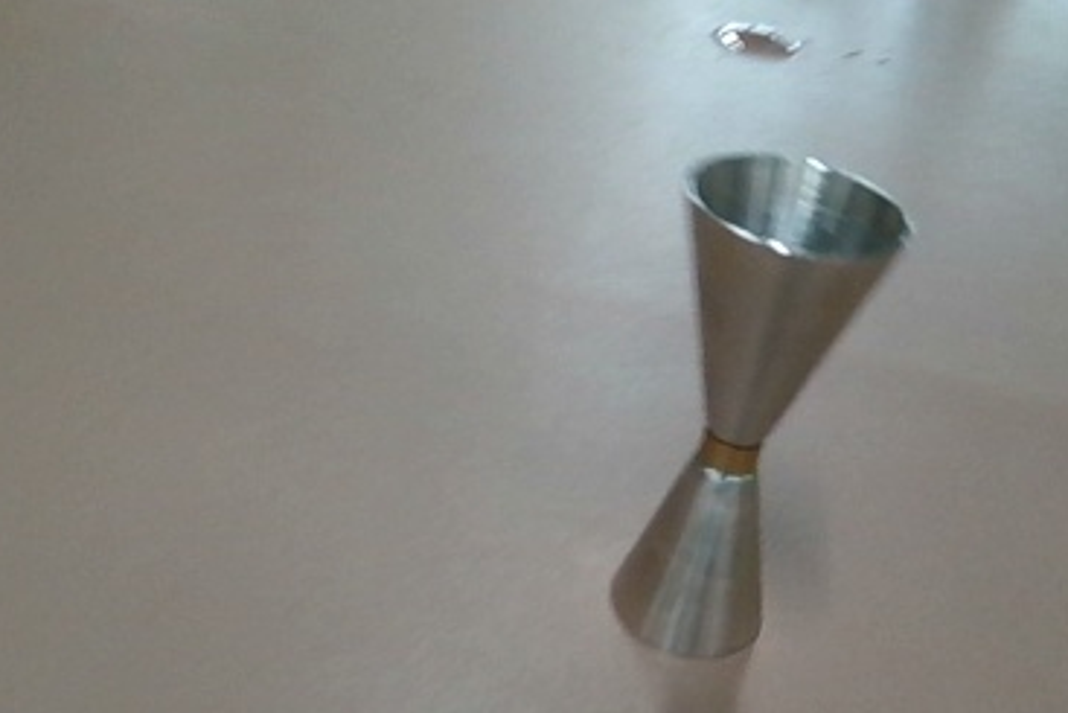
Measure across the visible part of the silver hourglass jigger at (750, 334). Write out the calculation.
True size ≈ 12.6 cm
Opposite edges: (635, 636), (817, 160)
Apparent size = √((817 − 635)² + (636 − 160)²) = 510 px
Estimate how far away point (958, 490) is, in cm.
37.0
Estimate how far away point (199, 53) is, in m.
0.56
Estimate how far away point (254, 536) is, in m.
0.30
